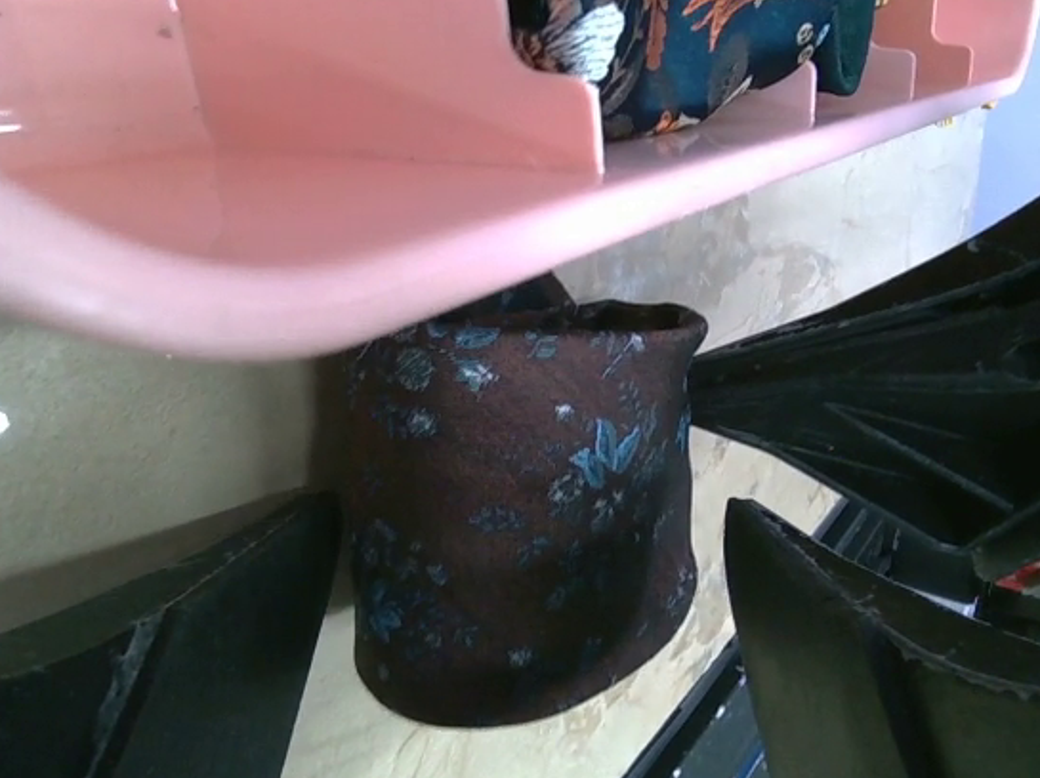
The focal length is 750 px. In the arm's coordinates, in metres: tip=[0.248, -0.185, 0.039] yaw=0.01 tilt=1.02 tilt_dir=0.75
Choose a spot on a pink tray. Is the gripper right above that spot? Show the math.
Pink tray: at (247, 140)
Going straight down, the gripper lands at: (526, 512)
Gap right in the picture ≈ -0.044 m
Gap up in the picture ≈ 0.068 m
Picture right, in the arm's axes = (cos(yaw), sin(yaw)) = (cos(0.01), sin(0.01)) = (1.000, 0.010)
Picture up, in the arm's axes = (-sin(yaw), cos(yaw)) = (-0.010, 1.000)
Move = gap right · picture right + gap up · picture up = -0.044 · (1.000, 0.010) + 0.068 · (-0.010, 1.000) = (-0.045, 0.068) m
Goal = tip + move = (0.248, -0.185) + (-0.045, 0.068) = (0.203, -0.117) m
Length of the move = √((-0.045)² + 0.068²) = 0.082 m
Lined up (within 0.02 m)? 0.082 ≥ 0.02, so no
